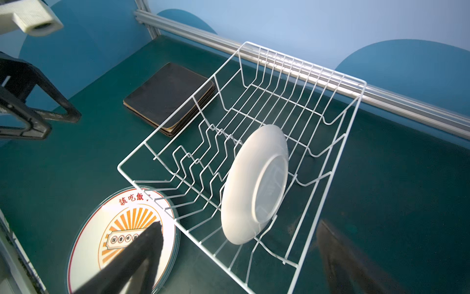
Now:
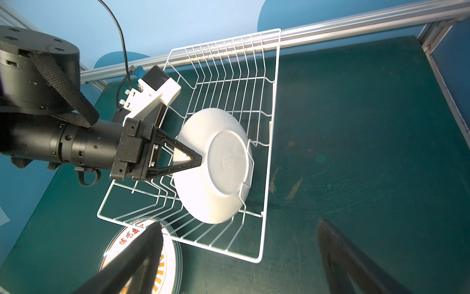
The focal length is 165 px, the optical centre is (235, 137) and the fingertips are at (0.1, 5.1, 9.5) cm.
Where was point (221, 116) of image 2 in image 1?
[282, 140]
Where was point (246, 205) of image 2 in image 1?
[262, 235]
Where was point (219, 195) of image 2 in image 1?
[253, 219]
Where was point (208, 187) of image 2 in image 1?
[250, 207]
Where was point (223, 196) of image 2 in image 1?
[256, 222]
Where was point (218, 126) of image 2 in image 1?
[279, 149]
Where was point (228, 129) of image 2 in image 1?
[284, 156]
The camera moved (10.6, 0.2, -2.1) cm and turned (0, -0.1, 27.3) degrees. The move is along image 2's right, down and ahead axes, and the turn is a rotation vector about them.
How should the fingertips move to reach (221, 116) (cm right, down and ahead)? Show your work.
Match in image 1: (282, 140)
Lens distortion: small
Corrected for the turn = (282, 140) rotated by (0, 0.1, -27.3) degrees = (278, 118)
Parallax in x = 278 - 221 = 57 px
Pixels from centre = 278 - 235 = 43 px
Depth = (focal length × move right - pixels from centre × move ahead) / parallax = (165 × 10.6 - 43 × (-2.1)) / 57 = (1749 - (-90.3)) / 57 = 1839.3 / 57 = 32.3 cm
Right of the camera ≈ -2.6 cm
Down from the camera ≈ -3.9 cm
Offset = (right, down, depth) - fingertips = (-2.6, -3.9, 32.3) - (0.1, 5.1, 9.5) = (-2.7, -9.0, 22.8) cm
Between the fingers? no
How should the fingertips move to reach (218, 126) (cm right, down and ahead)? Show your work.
Match in image 1: (279, 149)
Lens distortion: small
Corrected for the turn = (279, 149) rotated by (0, 0.1, -27.3) degrees = (280, 127)
Parallax in x = 280 - 218 = 62 px
Pixels from centre = 280 - 235 = 45 px
Depth = (focal length × move right - pixels from centre × move ahead) / parallax = (165 × 10.6 - 45 × (-2.1)) / 62 = (1749 - (-94.5)) / 62 = 1843.5 / 62 = 29.7 cm
Right of the camera ≈ -2.9 cm
Down from the camera ≈ -2.0 cm
Offset = (right, down, depth) - fingertips = (-2.9, -2.0, 29.7) - (0.1, 5.1, 9.5) = (-3.0, -7.1, 20.2) cm
Between the fingers? no
